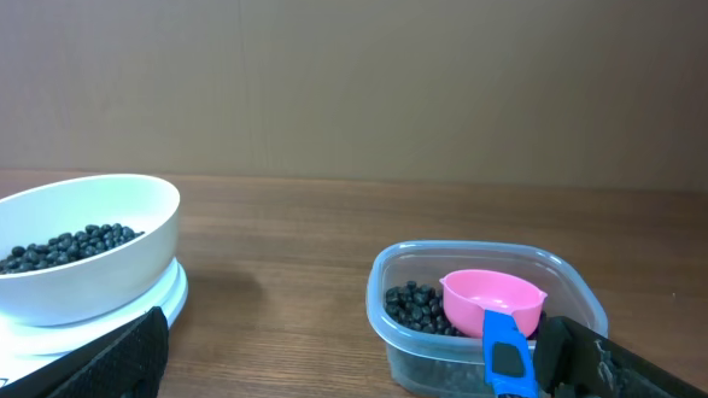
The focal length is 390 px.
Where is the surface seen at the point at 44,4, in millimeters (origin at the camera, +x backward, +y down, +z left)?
(-560, -282, 449)

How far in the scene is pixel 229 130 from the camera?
2.036 ft

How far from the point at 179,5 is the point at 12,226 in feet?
1.18

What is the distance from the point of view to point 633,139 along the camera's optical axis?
57.0cm

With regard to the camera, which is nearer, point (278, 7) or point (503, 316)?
point (503, 316)

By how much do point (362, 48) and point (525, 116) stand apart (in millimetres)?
258

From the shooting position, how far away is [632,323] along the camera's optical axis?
350 millimetres

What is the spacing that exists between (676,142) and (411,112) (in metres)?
0.39

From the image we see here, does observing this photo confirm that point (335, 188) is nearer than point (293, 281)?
No

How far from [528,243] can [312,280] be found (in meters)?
0.26

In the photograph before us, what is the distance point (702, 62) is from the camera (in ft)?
1.69

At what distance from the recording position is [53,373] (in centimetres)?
6.5

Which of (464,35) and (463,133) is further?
(463,133)

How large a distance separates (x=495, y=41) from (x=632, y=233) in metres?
0.31

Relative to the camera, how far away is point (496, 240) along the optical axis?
474mm

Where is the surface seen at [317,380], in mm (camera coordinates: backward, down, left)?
(-299, 138, 27)

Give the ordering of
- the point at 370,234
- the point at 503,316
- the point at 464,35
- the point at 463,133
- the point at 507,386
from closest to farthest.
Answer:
the point at 507,386, the point at 503,316, the point at 370,234, the point at 464,35, the point at 463,133

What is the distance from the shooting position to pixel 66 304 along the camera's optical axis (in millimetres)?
275

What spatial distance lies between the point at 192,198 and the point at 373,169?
0.909ft

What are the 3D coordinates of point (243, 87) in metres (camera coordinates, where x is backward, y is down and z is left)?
(-0.588, -0.169, 0.167)

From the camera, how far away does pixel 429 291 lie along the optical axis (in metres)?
0.33

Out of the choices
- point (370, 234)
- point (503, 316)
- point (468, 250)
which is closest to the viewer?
point (503, 316)

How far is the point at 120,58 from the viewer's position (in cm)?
58.5
